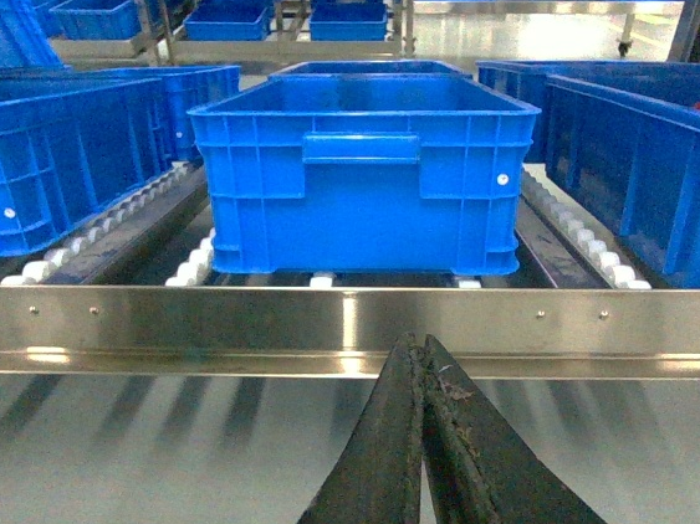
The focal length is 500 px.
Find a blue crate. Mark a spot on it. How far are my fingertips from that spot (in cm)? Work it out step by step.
Where the fingertips would meet: pixel (409, 365), depth ≈ 10.1 cm
Blue crate: pixel (338, 173), depth ≈ 46.5 cm
Forward = object depth - fingertip depth = 46.5 - 10.1 = 36.4 cm
Right of the fingertips ≈ -3.3 cm
Down from the fingertips ≈ -9.7 cm
Distance = √(forward² + right² + down²) = √(36.4² + (-3.3)² + (-9.7)²) = 37.8 cm
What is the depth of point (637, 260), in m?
0.601
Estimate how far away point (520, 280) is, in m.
0.530
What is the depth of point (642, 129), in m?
0.568
